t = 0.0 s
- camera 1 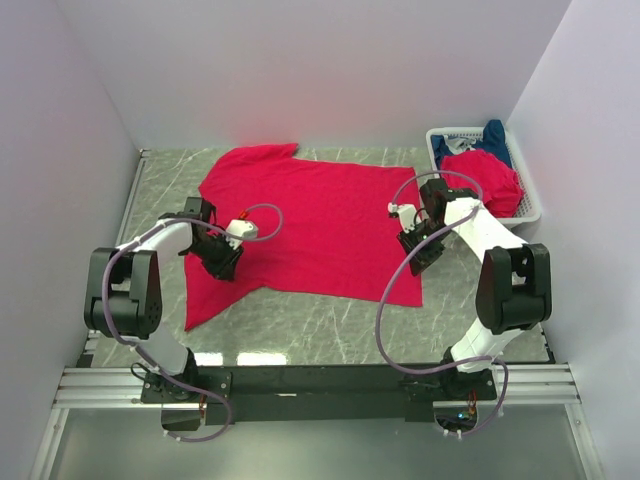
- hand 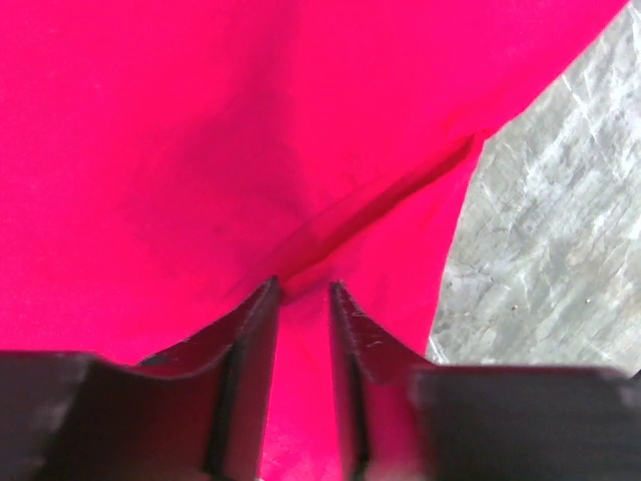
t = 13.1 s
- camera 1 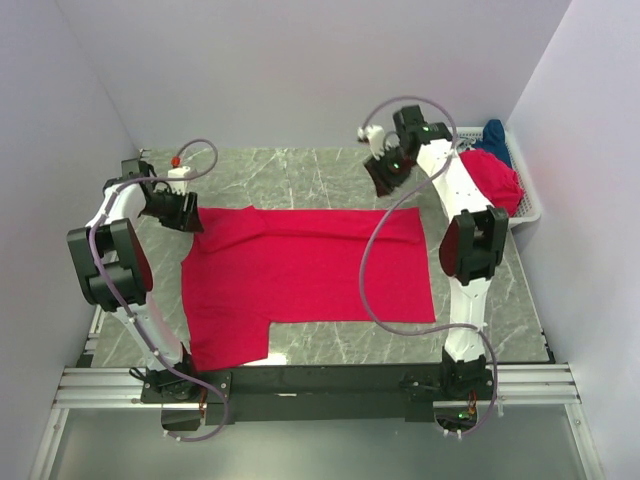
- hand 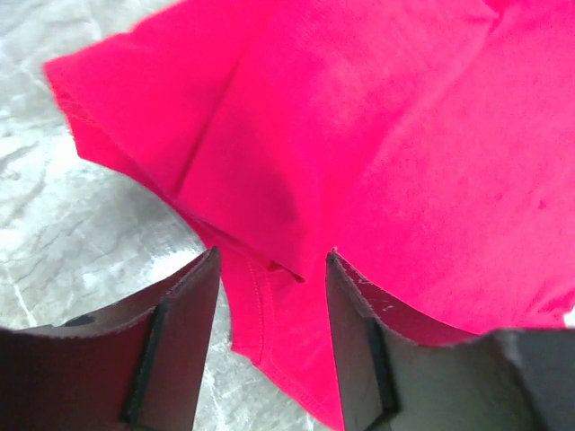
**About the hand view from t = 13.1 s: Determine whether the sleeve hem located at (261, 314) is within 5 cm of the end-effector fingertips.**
no

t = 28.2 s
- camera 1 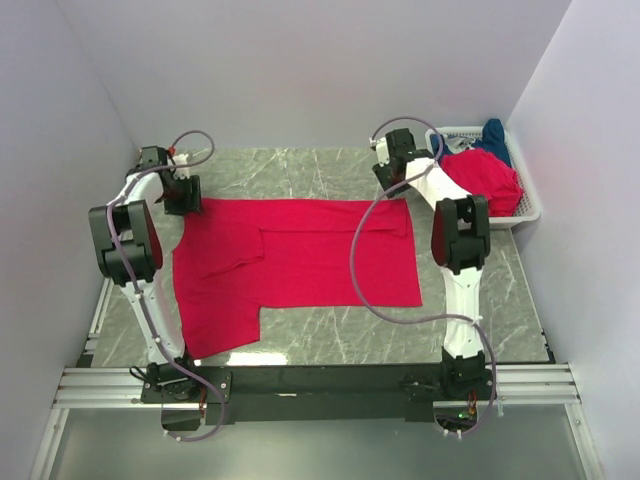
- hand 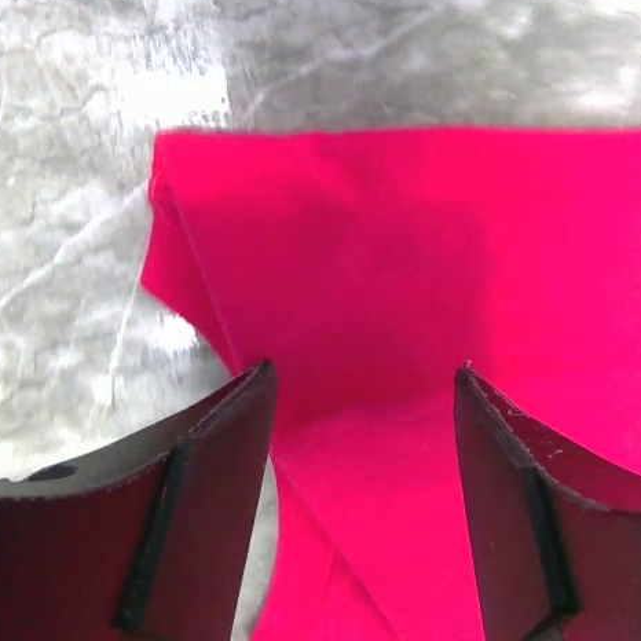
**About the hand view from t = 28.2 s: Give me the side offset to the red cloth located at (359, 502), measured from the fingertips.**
Maybe 0.2 cm to the left.

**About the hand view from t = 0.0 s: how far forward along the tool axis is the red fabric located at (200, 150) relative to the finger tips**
2.7 cm more.

